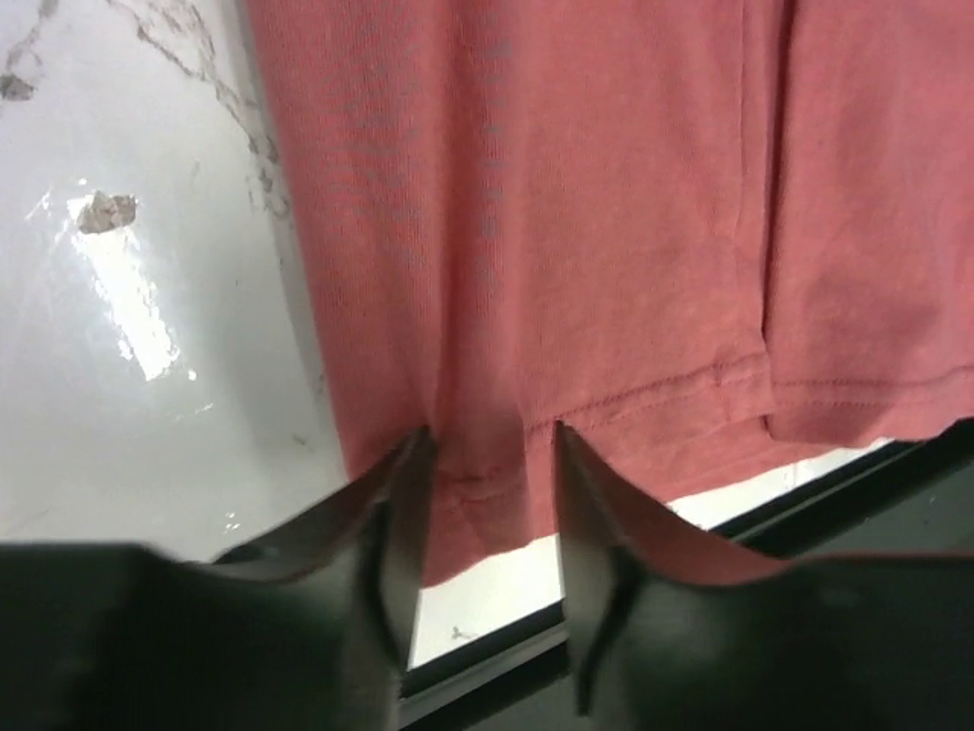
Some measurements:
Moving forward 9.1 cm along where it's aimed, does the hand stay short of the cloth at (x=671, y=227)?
nope
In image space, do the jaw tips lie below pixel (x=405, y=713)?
Nope.
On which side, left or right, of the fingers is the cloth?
Right for the cloth.
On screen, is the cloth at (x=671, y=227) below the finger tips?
Nope.
